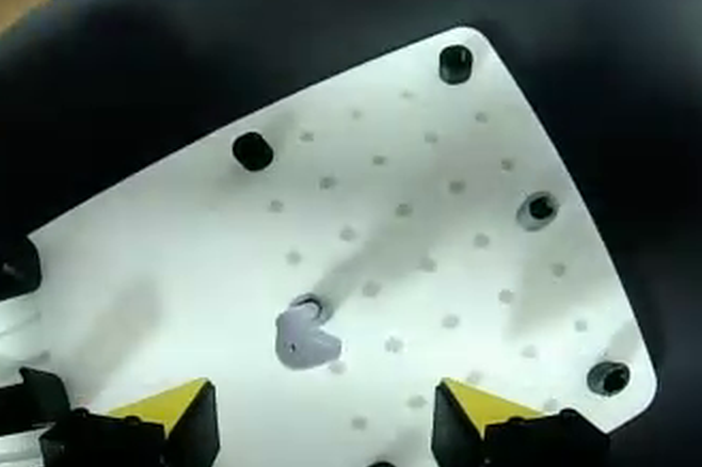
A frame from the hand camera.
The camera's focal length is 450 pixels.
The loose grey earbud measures fourteen millimetres across.
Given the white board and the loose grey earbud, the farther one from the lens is the white board.
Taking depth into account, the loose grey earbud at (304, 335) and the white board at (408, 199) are sixty-two millimetres apart.
